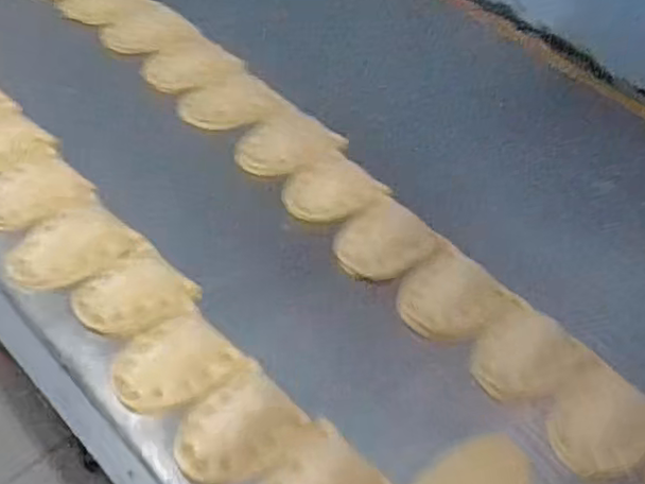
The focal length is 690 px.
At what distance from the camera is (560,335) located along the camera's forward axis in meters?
0.666

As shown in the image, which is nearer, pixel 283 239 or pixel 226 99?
pixel 283 239

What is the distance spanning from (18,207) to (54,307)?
0.145 m

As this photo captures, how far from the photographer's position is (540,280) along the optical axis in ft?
3.768

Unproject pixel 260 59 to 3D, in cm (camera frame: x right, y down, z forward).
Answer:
(-11.6, -34.5, 132.0)

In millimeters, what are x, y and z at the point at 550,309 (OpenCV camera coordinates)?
(391, 116, 1154)

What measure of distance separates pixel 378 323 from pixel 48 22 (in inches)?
25.63

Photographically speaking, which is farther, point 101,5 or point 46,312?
point 101,5

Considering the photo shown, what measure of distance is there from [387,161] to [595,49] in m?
0.410

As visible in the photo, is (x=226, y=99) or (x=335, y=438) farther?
(x=226, y=99)

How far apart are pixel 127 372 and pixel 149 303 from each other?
8.0cm

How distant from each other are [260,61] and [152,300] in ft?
2.431

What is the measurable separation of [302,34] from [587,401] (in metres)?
0.887

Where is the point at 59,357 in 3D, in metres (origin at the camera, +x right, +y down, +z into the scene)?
(-0.240, 0.106, 0.656)

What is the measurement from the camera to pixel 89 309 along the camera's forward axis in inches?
27.36

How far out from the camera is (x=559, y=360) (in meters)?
0.650

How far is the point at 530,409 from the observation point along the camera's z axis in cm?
63.1

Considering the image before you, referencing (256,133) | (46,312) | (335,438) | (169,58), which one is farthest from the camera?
(169,58)

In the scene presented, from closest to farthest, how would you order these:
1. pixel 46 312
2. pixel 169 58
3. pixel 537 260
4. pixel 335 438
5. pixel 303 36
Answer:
pixel 335 438 < pixel 46 312 < pixel 169 58 < pixel 537 260 < pixel 303 36

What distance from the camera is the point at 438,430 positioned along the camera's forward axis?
2.097 feet

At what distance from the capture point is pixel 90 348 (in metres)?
0.664

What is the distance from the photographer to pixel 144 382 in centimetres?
63.5

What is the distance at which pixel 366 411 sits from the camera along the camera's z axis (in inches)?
25.49
